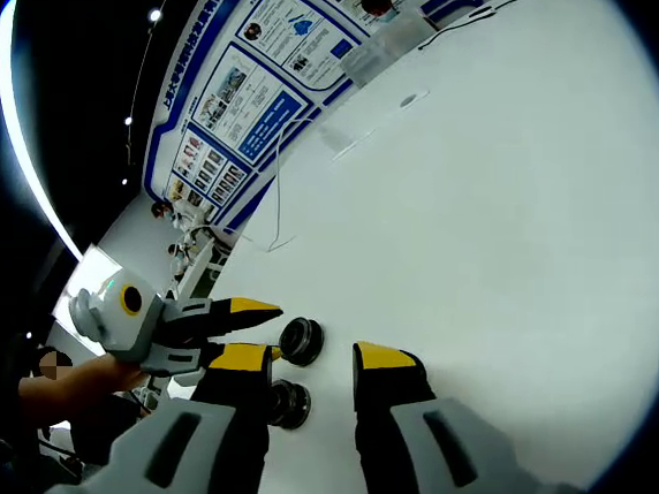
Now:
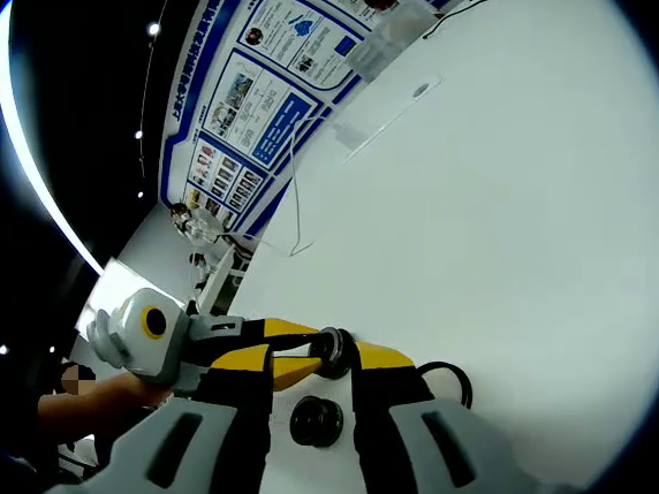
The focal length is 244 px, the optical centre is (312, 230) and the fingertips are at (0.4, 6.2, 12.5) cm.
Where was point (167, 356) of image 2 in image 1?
[140, 333]
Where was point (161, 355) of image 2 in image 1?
[135, 331]
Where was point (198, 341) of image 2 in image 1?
[170, 322]
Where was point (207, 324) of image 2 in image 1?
[179, 306]
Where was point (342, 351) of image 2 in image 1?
[310, 340]
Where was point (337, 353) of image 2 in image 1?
[306, 342]
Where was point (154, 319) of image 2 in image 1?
[131, 297]
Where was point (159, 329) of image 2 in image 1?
[135, 307]
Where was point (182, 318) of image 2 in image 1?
[157, 301]
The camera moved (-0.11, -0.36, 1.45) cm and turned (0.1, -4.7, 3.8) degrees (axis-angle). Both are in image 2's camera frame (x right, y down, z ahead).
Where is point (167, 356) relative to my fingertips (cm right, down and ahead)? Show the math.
Match in image 1: (140, 333)
Lens distortion: too large to triangulate
Depth ≈ 15.5 cm
Right of the camera ≈ -11.9 cm
Down from the camera ≈ 10.3 cm
Offset = (right, down, depth) − fingertips = (-11.9, 10.3, 15.5) − (0.4, 6.2, 12.5) = (-12.3, 4.1, 3.0) cm
Between the fingers? no
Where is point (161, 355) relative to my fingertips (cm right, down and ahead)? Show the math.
Match in image 1: (135, 331)
Lens distortion: too large to triangulate
Depth ≈ 14.9 cm
Right of the camera ≈ -12.1 cm
Down from the camera ≈ 10.0 cm
Offset = (right, down, depth) − fingertips = (-12.1, 10.0, 14.9) − (0.4, 6.2, 12.5) = (-12.5, 3.8, 2.4) cm
Between the fingers? no
